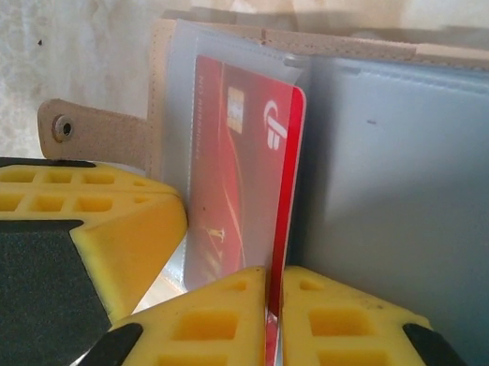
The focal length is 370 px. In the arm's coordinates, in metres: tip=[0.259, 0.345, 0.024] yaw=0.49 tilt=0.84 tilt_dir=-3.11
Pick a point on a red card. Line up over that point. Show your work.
Red card: at (248, 113)
Where the gripper would land: (307, 268)
Error right in the image ≈ -0.011 m
Error up in the image ≈ 0.043 m
Image right, in the arm's axes = (cos(yaw), sin(yaw)) = (cos(0.49), sin(0.49)) = (0.882, 0.471)
Image up, in the arm's axes = (-sin(yaw), cos(yaw)) = (-0.471, 0.882)
Move = error right · image right + error up · image up = -0.011 · (0.882, 0.471) + 0.043 · (-0.471, 0.882) = (-0.030, 0.033) m
Goal = tip + move = (0.259, 0.345) + (-0.030, 0.033) = (0.229, 0.378) m
Distance to move = √((-0.030)² + 0.033²) = 0.045 m
Lined up before the move (within 0.02 m)? 0.045 ≥ 0.02, so no
